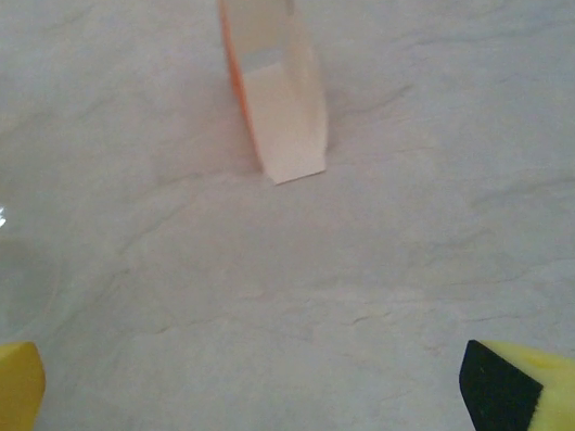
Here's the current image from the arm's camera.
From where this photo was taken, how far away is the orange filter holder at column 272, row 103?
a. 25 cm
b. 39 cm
b. 39 cm
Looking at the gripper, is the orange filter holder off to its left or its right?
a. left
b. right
b. right
